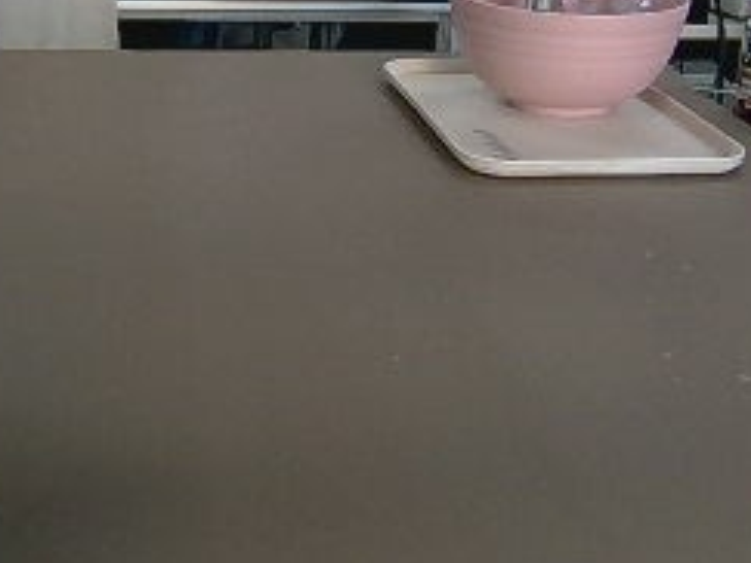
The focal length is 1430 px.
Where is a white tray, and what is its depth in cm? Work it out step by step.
Location: (644, 137)
Edges: (416, 108), (743, 156)
Size in pixels = √((743 - 416)² + (156 - 108)²) = 331 px
Real size ≈ 26.2 cm
Distance from the camera = focal length · real size / size in pixels = 1430 · 26.2 / 331 = 113.2 cm
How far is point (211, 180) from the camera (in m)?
1.00
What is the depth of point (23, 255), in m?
0.86
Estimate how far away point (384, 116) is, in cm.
117.7
